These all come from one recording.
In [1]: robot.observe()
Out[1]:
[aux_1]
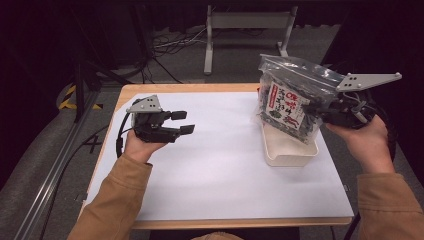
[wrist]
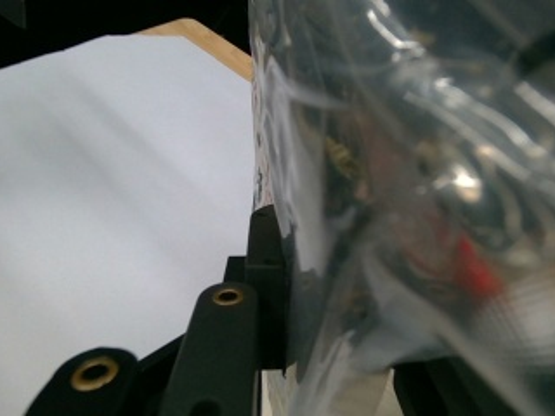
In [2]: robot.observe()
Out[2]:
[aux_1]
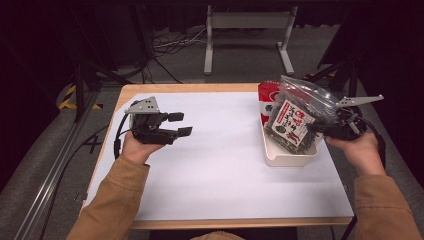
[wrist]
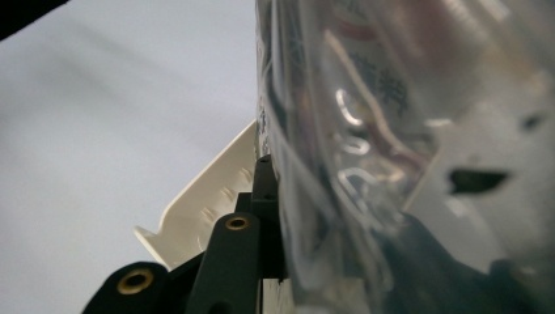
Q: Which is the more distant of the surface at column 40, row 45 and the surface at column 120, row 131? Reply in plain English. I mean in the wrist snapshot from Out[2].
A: That's the surface at column 40, row 45.
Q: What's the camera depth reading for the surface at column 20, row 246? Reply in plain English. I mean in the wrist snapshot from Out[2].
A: 28.6 cm, roughly.
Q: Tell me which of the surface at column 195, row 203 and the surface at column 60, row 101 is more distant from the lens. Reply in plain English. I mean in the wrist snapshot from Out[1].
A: The surface at column 60, row 101, it's more distant.
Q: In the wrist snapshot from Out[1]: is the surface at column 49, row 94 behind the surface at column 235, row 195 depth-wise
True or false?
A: True.
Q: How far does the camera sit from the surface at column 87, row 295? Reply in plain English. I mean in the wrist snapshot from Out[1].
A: Around 36.0 cm.
